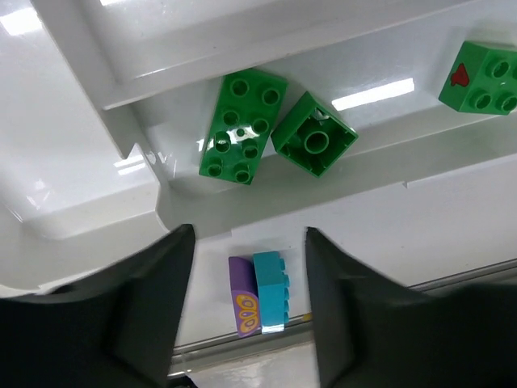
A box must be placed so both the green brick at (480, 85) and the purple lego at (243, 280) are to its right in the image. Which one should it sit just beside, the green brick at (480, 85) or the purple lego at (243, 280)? The purple lego.
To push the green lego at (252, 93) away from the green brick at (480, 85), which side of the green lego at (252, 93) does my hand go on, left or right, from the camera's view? Right.
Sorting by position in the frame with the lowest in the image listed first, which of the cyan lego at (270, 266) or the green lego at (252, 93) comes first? The cyan lego.
